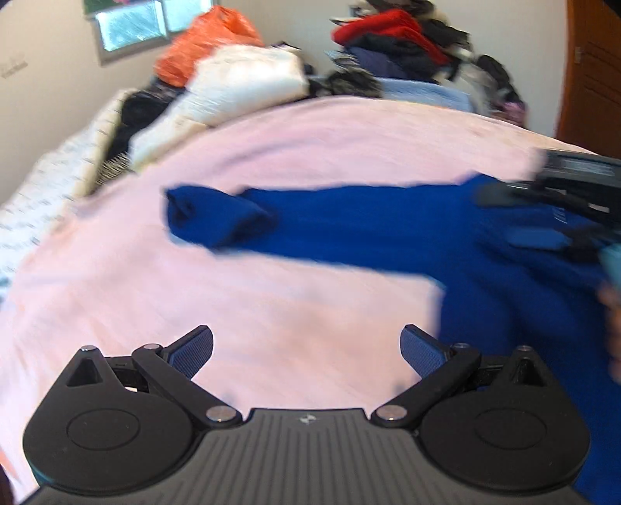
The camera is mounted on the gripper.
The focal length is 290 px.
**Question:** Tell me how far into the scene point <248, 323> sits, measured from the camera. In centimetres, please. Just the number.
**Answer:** 20.7

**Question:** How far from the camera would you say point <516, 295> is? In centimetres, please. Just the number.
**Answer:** 18.1

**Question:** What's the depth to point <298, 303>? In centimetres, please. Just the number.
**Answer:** 21.6

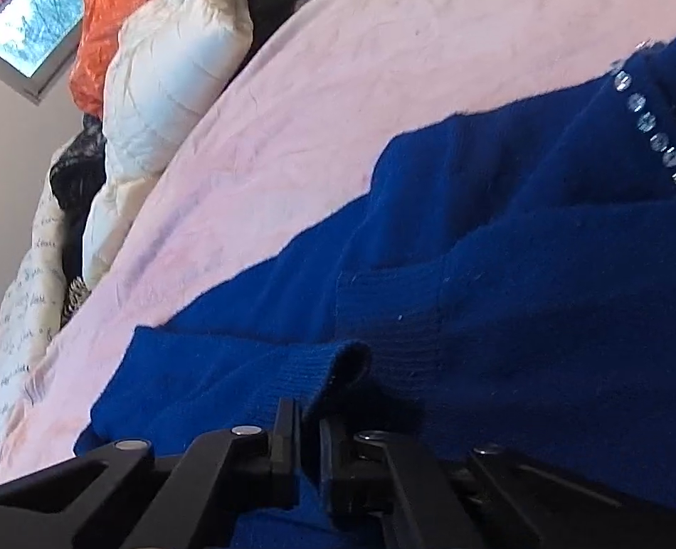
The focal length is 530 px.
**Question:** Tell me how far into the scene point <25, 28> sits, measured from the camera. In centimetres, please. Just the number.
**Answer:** 172.9

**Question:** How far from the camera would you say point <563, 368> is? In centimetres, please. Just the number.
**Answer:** 11.9

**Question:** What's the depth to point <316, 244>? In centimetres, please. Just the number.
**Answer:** 26.1

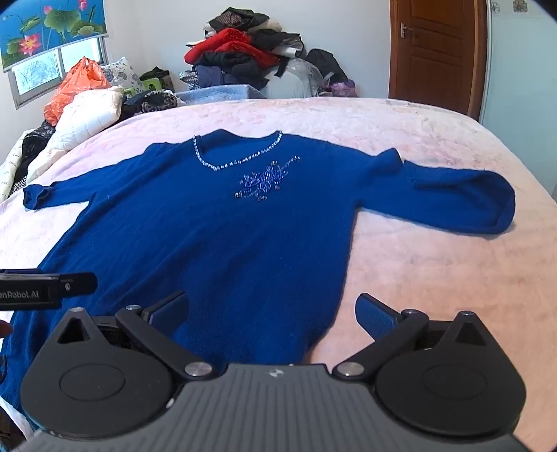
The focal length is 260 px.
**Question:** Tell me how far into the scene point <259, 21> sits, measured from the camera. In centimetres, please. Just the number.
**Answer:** 150.3

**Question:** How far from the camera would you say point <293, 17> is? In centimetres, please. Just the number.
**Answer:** 165.0

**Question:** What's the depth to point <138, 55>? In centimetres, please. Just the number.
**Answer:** 209.5

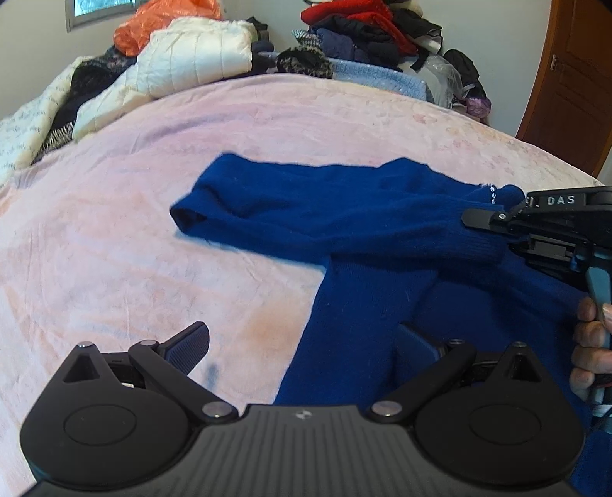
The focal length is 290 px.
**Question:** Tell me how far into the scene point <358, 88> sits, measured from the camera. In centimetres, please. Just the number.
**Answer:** 57.5

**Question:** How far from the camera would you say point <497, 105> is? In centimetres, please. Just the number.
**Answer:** 161.5

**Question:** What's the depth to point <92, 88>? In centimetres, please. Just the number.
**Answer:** 53.8

